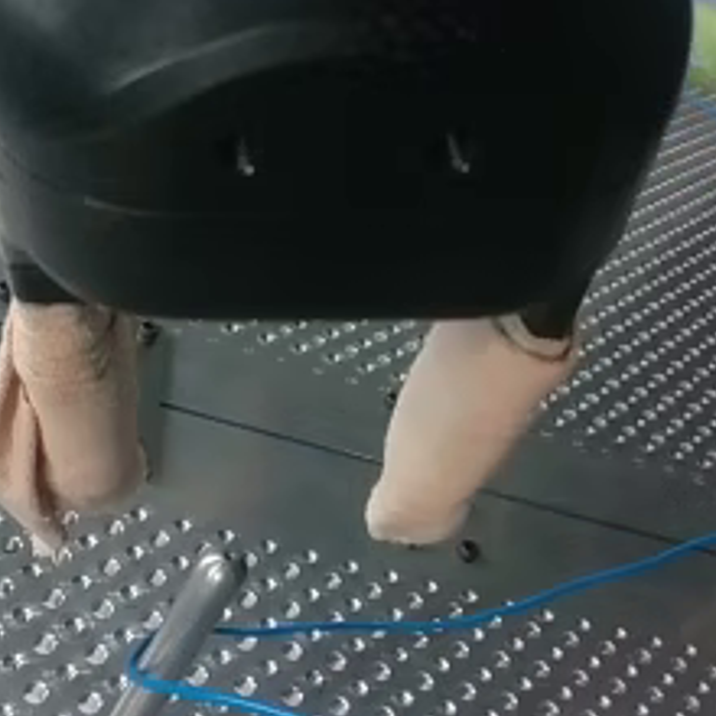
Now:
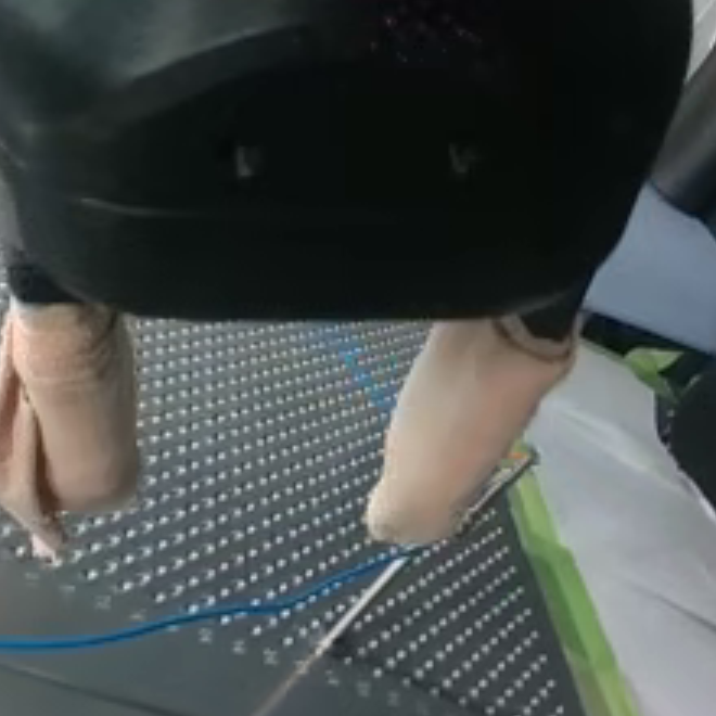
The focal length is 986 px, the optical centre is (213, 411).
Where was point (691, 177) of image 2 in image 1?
out of view
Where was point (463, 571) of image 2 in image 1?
out of view
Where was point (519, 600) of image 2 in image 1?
out of view
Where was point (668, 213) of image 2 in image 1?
out of view
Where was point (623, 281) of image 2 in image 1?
out of view
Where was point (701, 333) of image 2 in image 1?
out of view
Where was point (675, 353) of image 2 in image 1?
out of view
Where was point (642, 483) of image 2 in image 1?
out of view
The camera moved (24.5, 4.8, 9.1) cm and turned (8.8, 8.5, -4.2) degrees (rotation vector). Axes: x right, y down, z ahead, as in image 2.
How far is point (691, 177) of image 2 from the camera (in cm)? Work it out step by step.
Same point in image 1: out of view, so can't triangulate
Estimated depth: about 149.7 cm
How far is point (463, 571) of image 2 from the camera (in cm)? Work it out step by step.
Same point in image 1: out of view, so can't triangulate
Estimated depth: about 69.6 cm
